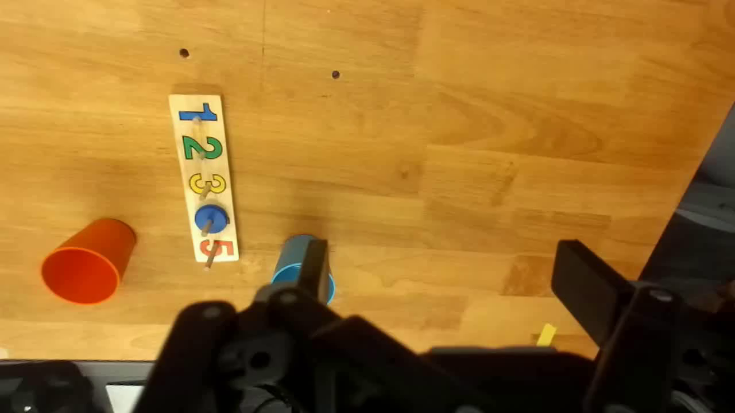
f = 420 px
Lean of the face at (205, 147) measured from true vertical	89 degrees
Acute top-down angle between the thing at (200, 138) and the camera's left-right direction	87 degrees
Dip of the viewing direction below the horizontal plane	62 degrees
